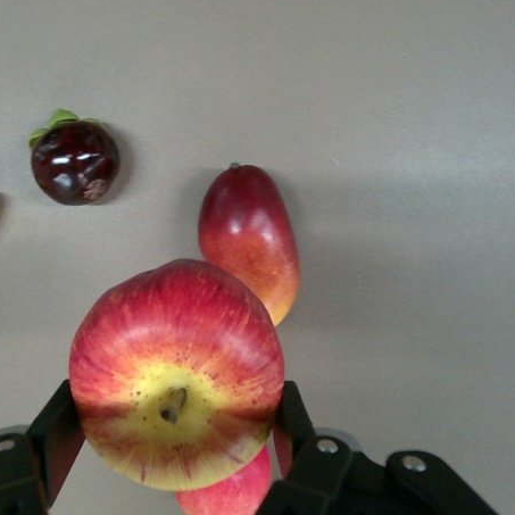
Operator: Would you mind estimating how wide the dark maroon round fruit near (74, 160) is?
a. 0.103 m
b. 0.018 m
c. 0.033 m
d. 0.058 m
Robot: d
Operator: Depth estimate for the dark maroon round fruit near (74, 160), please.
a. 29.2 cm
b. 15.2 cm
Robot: a
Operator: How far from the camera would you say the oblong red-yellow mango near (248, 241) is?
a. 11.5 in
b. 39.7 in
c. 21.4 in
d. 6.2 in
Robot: a
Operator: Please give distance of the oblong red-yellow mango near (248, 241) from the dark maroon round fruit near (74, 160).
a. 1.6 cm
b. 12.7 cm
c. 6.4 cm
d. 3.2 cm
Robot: b
